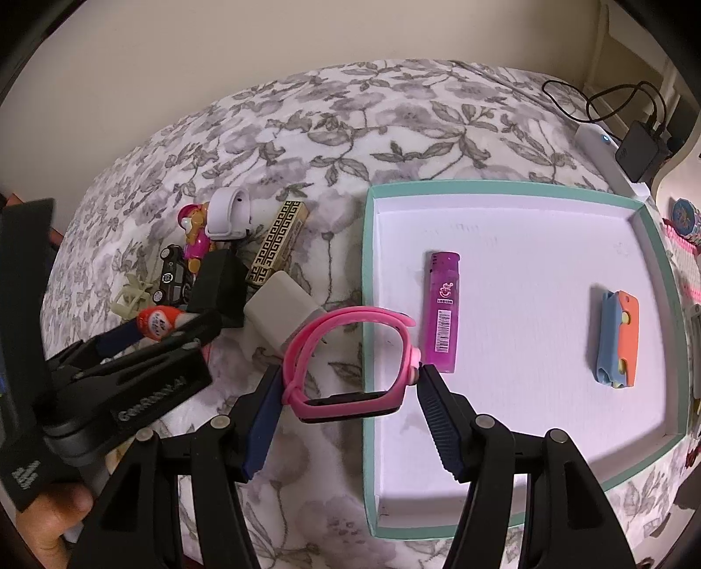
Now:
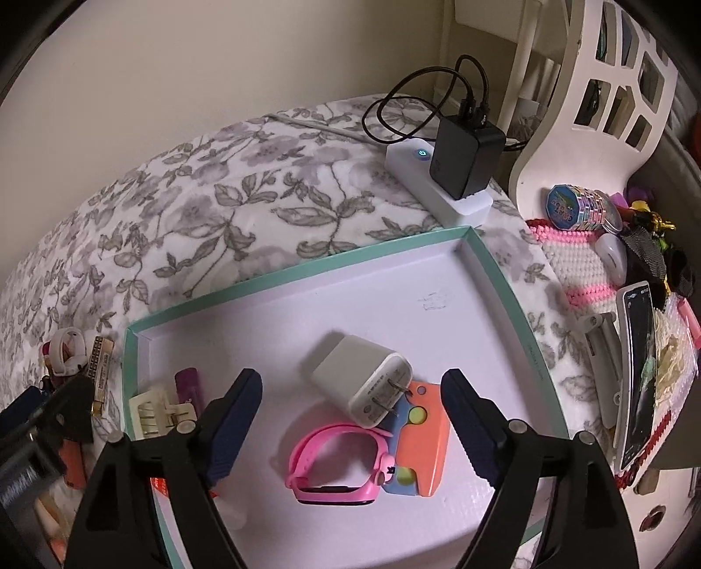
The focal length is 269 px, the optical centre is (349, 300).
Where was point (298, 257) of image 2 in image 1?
[532, 182]
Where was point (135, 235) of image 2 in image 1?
[331, 122]
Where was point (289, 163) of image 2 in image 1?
[498, 106]
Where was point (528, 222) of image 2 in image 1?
[662, 219]
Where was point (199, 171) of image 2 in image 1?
[400, 87]
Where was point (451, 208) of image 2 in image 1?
[629, 187]
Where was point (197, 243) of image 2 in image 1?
[430, 141]
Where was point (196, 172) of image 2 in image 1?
[396, 86]
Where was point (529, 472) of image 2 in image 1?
on the gripper
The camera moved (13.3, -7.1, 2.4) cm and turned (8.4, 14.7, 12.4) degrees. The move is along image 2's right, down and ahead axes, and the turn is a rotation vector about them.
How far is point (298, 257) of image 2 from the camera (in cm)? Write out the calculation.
In image 1: (532, 182)
Lens distortion: too large to triangulate
Estimated depth ~ 21.8 cm
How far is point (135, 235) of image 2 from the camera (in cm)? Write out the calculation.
In image 1: (331, 122)
Lens distortion: too large to triangulate
Estimated depth ~ 24.5 cm
